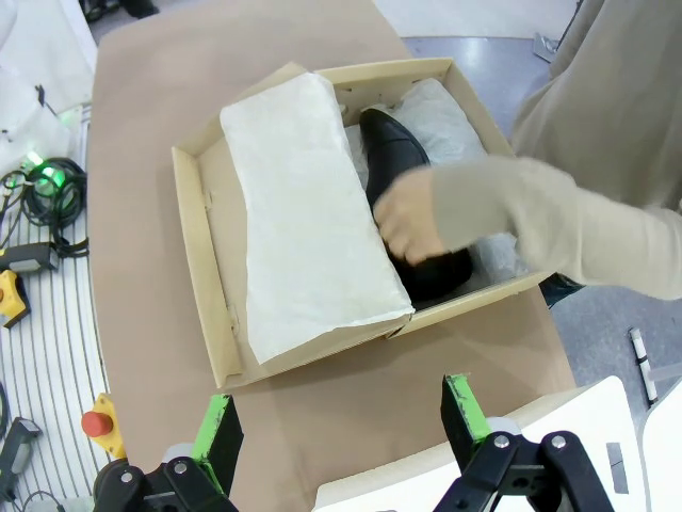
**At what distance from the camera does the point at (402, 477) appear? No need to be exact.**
about 31 cm

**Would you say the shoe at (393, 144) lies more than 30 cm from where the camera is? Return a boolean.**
true

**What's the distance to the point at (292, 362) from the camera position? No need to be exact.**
about 40 cm

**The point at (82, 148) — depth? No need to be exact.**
about 68 cm

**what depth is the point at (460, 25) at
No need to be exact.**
about 206 cm

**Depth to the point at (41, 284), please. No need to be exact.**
about 58 cm

